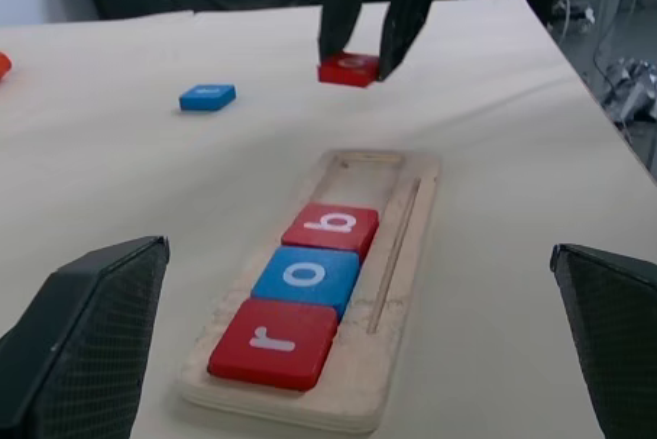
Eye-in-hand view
distance the wooden tray at 394,184 to the block at 274,344 (cm): 12.0
object width the block at 274,344 (cm): 3.1
